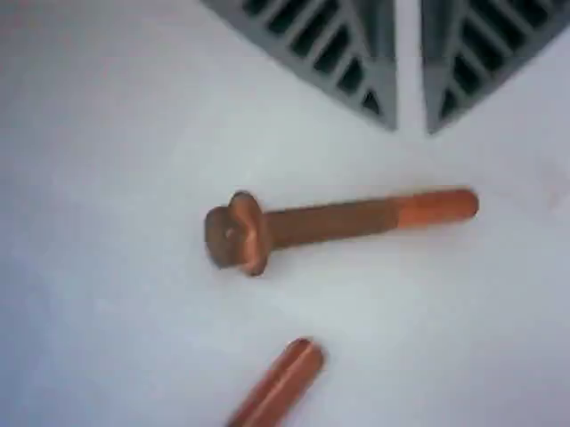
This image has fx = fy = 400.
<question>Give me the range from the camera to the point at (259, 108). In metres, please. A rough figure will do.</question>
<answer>0.20 m from the camera.</answer>
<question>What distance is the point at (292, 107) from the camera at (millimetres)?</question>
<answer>Approximately 200 mm.</answer>
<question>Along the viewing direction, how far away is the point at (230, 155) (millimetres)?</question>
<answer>The point at (230, 155) sits about 214 mm away.</answer>
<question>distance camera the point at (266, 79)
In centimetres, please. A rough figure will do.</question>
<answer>The camera is 20 cm from the point at (266, 79).</answer>
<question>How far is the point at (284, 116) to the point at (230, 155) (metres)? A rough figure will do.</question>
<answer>Somewhere around 0.04 m.</answer>
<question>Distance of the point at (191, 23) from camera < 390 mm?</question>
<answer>Yes.</answer>
